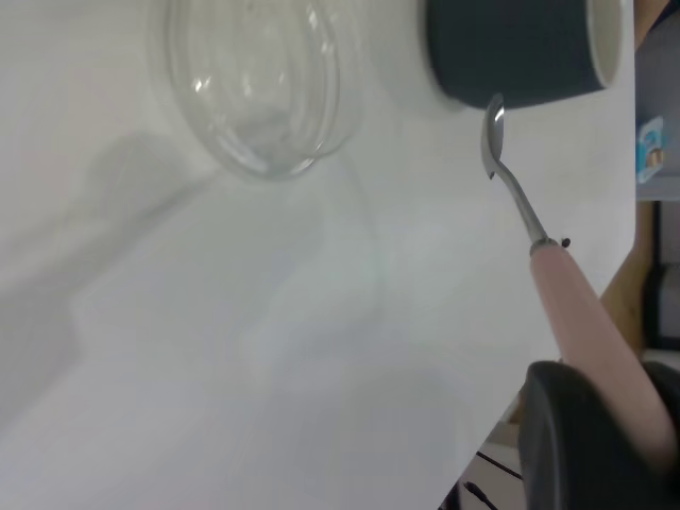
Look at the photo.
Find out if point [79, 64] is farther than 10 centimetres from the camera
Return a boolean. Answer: true
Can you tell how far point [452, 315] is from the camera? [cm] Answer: 42.6 centimetres
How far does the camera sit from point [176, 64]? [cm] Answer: 22.9 centimetres
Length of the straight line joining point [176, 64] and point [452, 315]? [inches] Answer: 10.1 inches
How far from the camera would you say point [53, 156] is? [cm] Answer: 19.3 centimetres
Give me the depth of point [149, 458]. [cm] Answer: 22.7 centimetres
